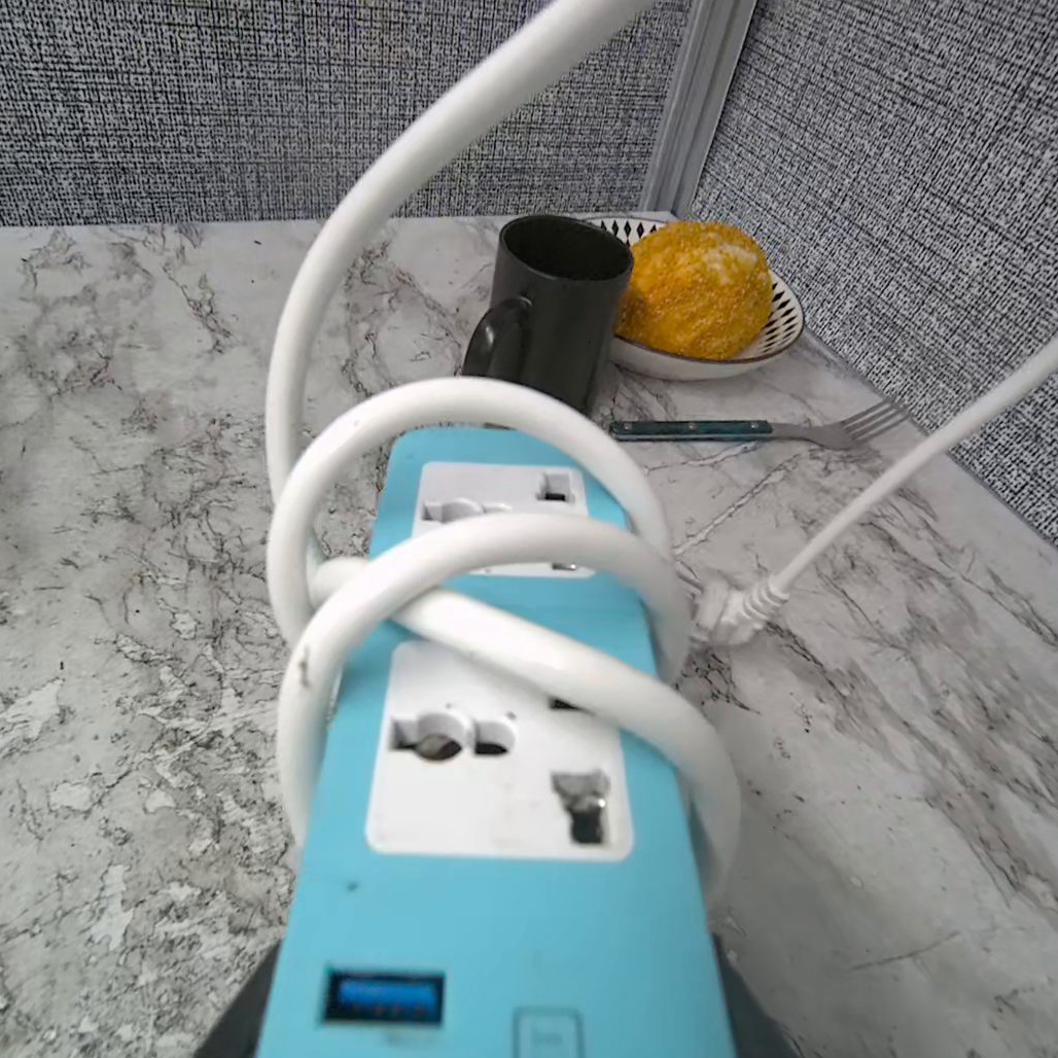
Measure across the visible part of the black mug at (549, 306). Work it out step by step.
Physical span ≈ 7.7 cm
Opposite edges: (493, 290), (614, 326)
Span in pixels = √((614 − 493)² + (326 − 290)²) = 126 px
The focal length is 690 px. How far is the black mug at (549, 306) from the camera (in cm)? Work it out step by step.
Distance = focal length × physical span ÷ span in pixels = 690 × 7.7 ÷ 126 = 42.2 cm
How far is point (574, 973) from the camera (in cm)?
7.4
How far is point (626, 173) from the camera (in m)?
0.776
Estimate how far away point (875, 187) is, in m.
0.585
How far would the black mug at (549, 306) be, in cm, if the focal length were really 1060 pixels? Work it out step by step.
Distance = focal length × physical span ÷ span in pixels = 1060 × 7.7 ÷ 126 = 64.8 cm
